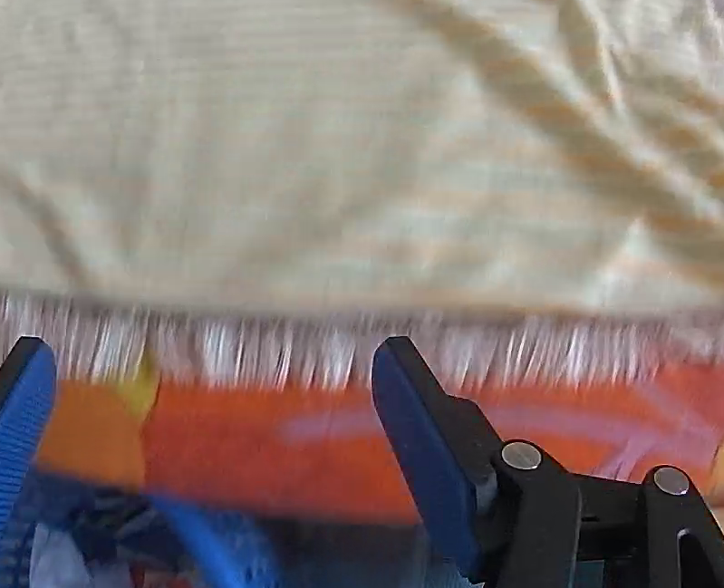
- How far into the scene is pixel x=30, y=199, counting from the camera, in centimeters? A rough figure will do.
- 19 cm
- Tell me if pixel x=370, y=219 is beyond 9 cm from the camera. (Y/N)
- Y
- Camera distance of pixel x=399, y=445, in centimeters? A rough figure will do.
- 11 cm
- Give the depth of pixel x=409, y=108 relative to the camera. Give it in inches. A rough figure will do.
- 8 in
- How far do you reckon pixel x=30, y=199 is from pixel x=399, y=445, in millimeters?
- 177 mm
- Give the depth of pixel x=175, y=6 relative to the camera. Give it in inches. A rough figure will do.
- 9 in
